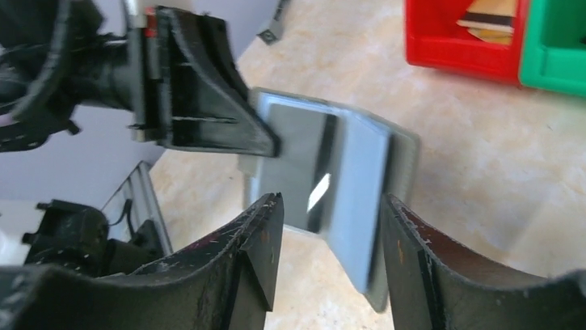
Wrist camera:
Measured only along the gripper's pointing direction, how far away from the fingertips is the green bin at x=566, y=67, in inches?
4.6 in forward.
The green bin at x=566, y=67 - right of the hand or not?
yes
